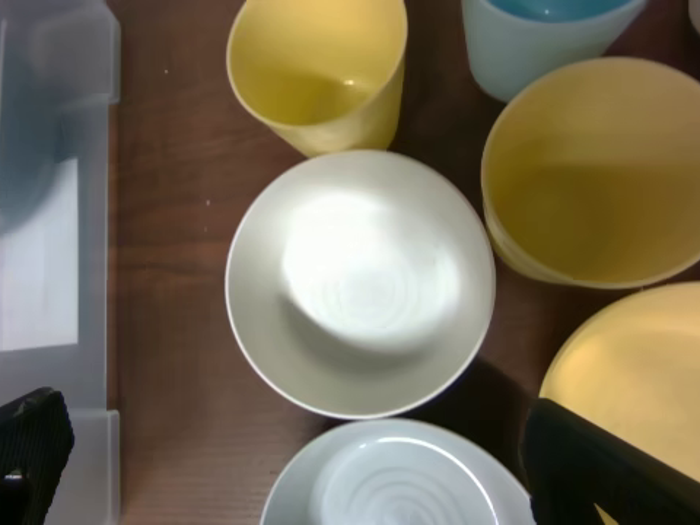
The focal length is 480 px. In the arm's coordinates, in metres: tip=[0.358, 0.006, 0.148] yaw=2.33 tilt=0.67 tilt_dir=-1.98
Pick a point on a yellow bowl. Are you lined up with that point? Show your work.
Yellow bowl: pixel (616, 159)
Going straight down, the gripper lands at: (375, 386)
Gap right in the image ≈ 0.102 m
Gap up in the image ≈ 0.093 m
Image right, in the arm's axes = (cos(yaw), sin(yaw)) = (cos(2.33), sin(2.33)) = (-0.688, 0.725)
Image up, in the arm's axes = (-sin(yaw), cos(yaw)) = (-0.725, -0.688)
Move = gap right × image right + gap up × image up = 0.102 × (-0.688, 0.725) + 0.093 × (-0.725, -0.688) = (-0.138, 0.010) m
New position = tip + move = (0.358, 0.006) + (-0.138, 0.010) = (0.220, 0.016) m
Distance to move = √((-0.138)² + 0.010²) = 0.138 m
Lined up (within 0.02 m)? 0.138 ≥ 0.02, so no
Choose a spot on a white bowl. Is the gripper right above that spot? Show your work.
White bowl: pixel (359, 274)
Going straight down, the gripper lands at: (375, 386)
Gap right in the image ≈ -0.009 m
Gap up in the image ≈ 0.056 m
Image right, in the arm's axes = (cos(yaw), sin(yaw)) = (cos(2.33), sin(2.33)) = (-0.688, 0.725)
Image up, in the arm's axes = (-sin(yaw), cos(yaw)) = (-0.725, -0.688)
Move = gap right × image right + gap up × image up = -0.009 × (-0.688, 0.725) + 0.056 × (-0.725, -0.688) = (-0.034, -0.045) m
New position = tip + move = (0.358, 0.006) + (-0.034, -0.045) = (0.324, -0.039) m
Distance to move = √((-0.034)² + (-0.045)²) = 0.056 m
Lined up (within 0.02 m)? 0.056 ≥ 0.02, so no
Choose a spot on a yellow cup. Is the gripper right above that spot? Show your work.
Yellow cup: pixel (314, 48)
Going straight down, the gripper lands at: (375, 386)
Gap right in the image ≈ -0.023 m
Gap up in the image ≈ 0.167 m
Image right, in the arm's axes = (cos(yaw), sin(yaw)) = (cos(2.33), sin(2.33)) = (-0.688, 0.725)
Image up, in the arm's axes = (-sin(yaw), cos(yaw)) = (-0.725, -0.688)
Move = gap right × image right + gap up × image up = -0.023 × (-0.688, 0.725) + 0.167 × (-0.725, -0.688) = (-0.105, -0.132) m
New position = tip + move = (0.358, 0.006) + (-0.105, -0.132) = (0.253, -0.126) m
Distance to move = √((-0.105)² + (-0.132)²) = 0.169 m
Lined up (within 0.02 m)? 0.169 ≥ 0.02, so no
